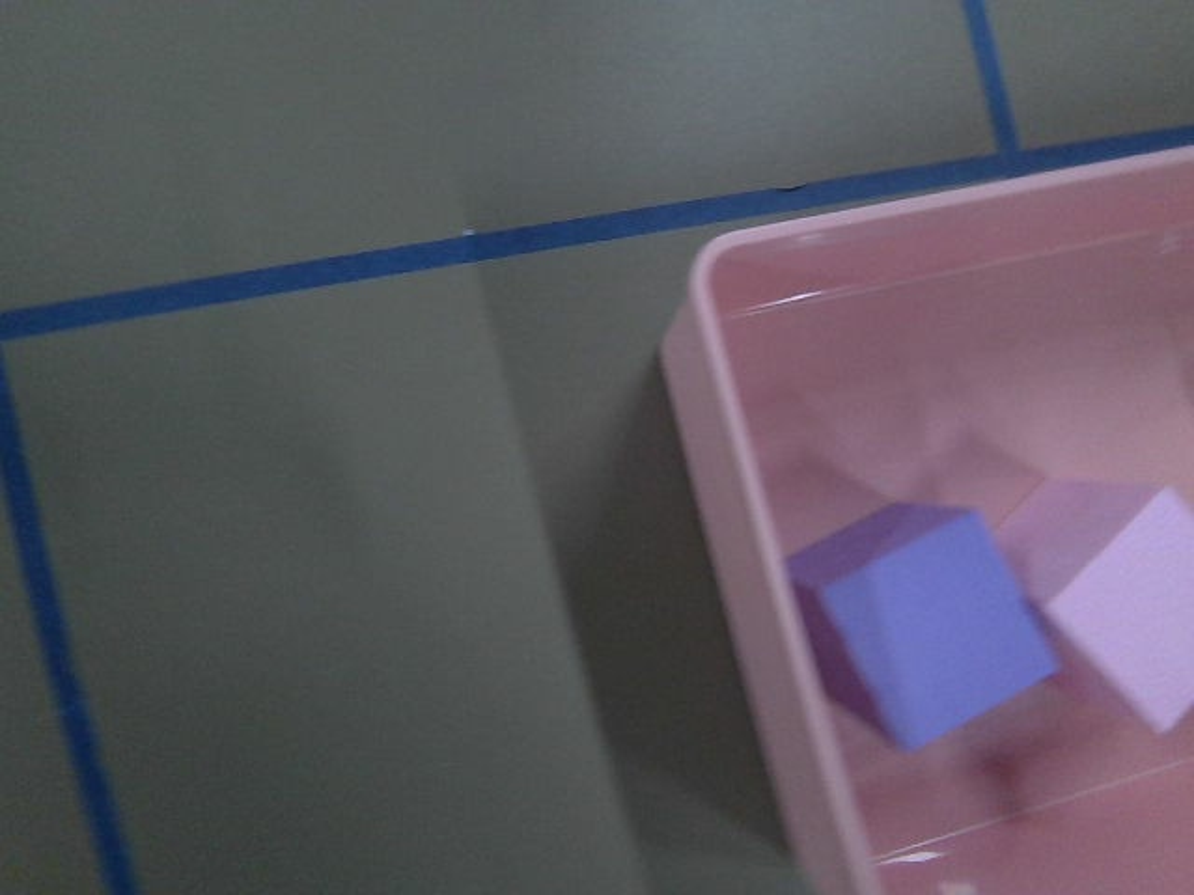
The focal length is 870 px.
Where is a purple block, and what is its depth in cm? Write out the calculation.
Pixel: (926, 634)
Edges: (861, 521), (966, 721)
Size in pixels = sqrt((966 - 861)**2 + (721 - 521)**2) = 226 px
Physical size ~ 7.8 cm
Depth = focal length * physical size / size in pixels = 870 * 7.8 / 226 = 30.0 cm
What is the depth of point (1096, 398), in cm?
34.2
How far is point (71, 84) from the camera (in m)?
0.32
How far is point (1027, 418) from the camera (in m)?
0.34
